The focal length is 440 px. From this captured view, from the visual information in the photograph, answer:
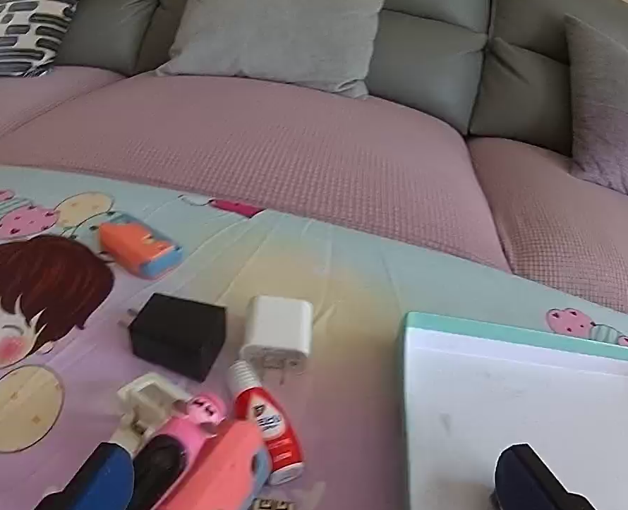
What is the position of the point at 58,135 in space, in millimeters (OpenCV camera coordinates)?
(-356, -183, 525)

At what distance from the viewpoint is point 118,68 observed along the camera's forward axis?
0.948 m

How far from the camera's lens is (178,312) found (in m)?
0.254

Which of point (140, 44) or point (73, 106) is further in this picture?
point (140, 44)

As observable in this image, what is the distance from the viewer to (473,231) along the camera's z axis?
1.599 feet

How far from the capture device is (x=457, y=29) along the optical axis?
868 mm

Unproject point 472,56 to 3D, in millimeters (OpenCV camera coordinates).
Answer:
(352, -462, 868)

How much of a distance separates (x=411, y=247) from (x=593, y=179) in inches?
21.54

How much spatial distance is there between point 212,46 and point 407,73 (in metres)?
0.397

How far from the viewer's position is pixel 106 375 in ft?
0.777

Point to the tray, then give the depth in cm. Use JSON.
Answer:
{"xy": [546, 341], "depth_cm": 28.4}

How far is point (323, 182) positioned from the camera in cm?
48.7

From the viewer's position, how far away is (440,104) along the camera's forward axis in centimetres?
87.9

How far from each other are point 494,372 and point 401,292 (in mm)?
98

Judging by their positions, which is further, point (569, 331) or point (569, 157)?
point (569, 157)

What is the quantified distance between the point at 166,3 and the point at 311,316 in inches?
38.69

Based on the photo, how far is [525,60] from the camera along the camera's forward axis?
32.77 inches

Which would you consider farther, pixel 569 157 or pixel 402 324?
pixel 569 157
